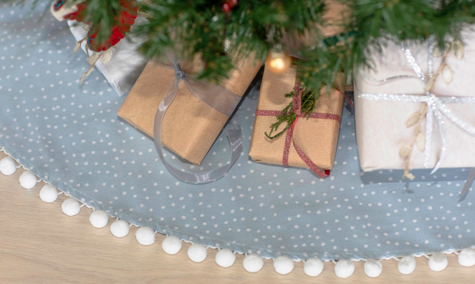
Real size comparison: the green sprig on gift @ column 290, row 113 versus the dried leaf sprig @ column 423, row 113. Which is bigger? The dried leaf sprig.
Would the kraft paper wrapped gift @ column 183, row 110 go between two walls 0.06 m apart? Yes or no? No.
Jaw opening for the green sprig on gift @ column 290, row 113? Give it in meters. Around 0.048 m.
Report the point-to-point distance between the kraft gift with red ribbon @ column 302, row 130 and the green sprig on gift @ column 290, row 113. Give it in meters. Around 0.033 m.
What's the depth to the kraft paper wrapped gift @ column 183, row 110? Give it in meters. Around 0.941 m.
